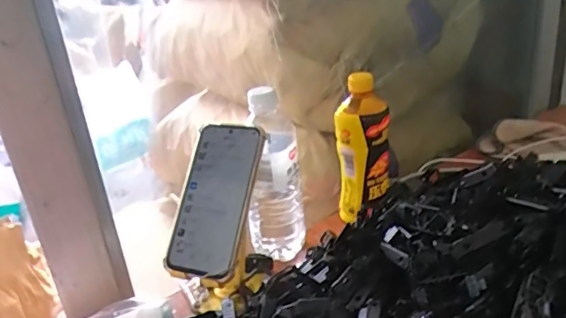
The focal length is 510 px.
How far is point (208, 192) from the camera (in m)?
0.53
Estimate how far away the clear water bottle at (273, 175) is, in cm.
61.3
